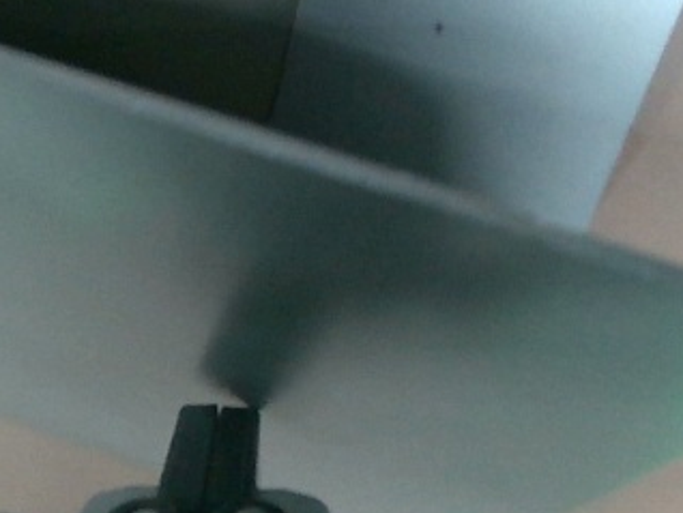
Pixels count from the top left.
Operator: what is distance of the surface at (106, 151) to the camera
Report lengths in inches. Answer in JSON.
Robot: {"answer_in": 4.4}
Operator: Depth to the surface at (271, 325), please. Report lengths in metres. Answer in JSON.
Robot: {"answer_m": 0.138}
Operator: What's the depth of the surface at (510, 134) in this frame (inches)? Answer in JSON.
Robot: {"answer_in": 7.8}
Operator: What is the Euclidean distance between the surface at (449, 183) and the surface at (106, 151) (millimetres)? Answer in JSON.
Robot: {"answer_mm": 113}
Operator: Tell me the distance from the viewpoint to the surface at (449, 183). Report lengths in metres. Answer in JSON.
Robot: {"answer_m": 0.207}
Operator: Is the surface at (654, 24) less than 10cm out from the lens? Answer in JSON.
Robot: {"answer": false}
